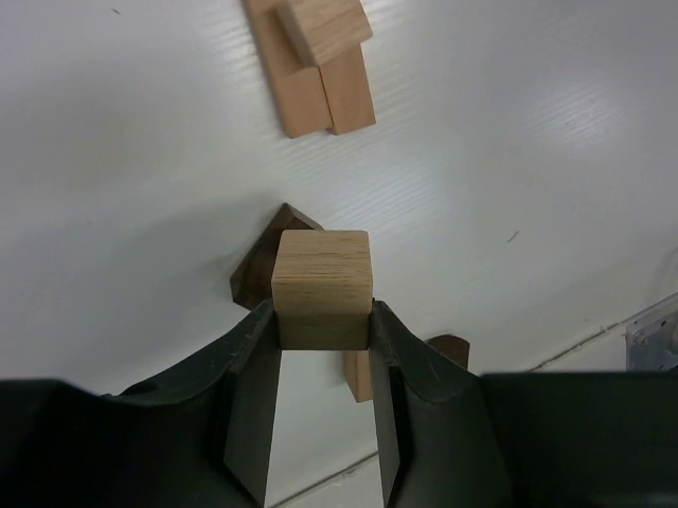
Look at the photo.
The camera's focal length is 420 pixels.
Would you mind estimating how wide the tan cube located at column 321, row 285 is? (Unit: centimetres)
3 centimeters
